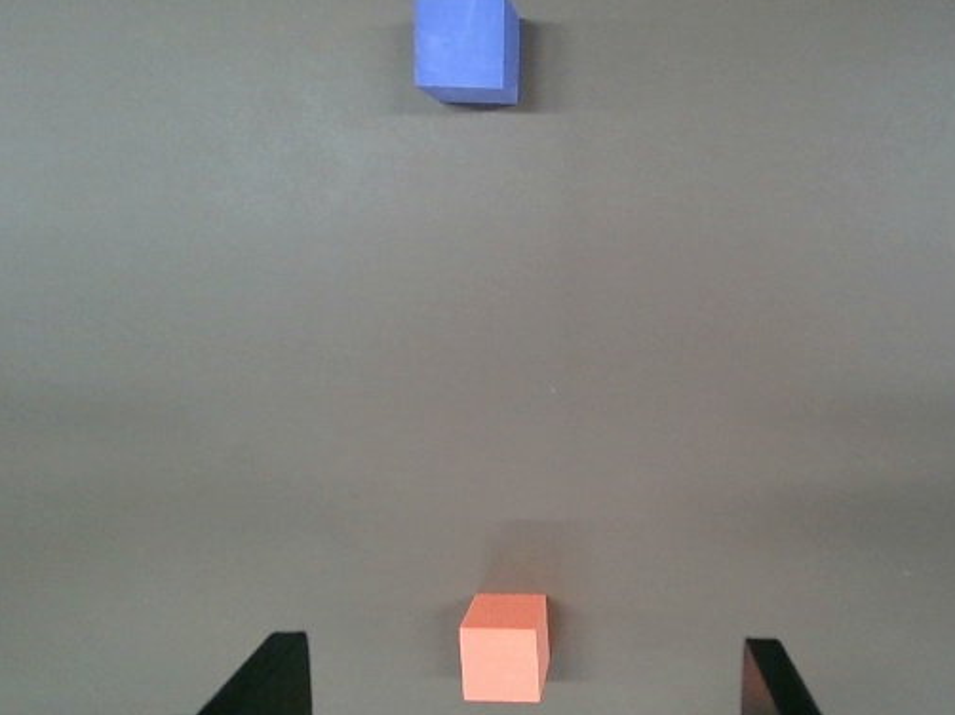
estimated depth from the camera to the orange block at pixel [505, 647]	56.8 centimetres
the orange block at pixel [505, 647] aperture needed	7.0 centimetres
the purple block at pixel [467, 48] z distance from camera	47.8 centimetres
